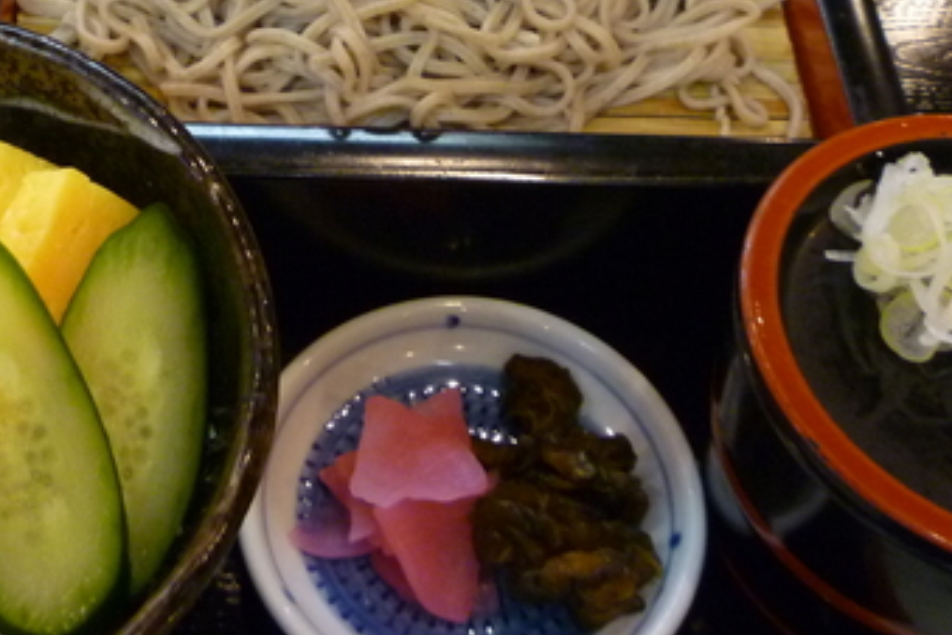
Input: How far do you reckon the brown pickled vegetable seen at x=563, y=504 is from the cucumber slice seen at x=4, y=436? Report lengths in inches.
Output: 4.5 inches
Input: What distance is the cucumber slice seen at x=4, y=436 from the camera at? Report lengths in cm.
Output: 21.9 centimeters
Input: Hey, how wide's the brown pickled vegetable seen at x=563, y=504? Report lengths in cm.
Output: 3.2 centimeters
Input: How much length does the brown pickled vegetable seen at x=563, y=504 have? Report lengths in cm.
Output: 5.4 centimeters
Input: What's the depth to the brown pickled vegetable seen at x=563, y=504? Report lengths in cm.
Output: 28.2 centimeters
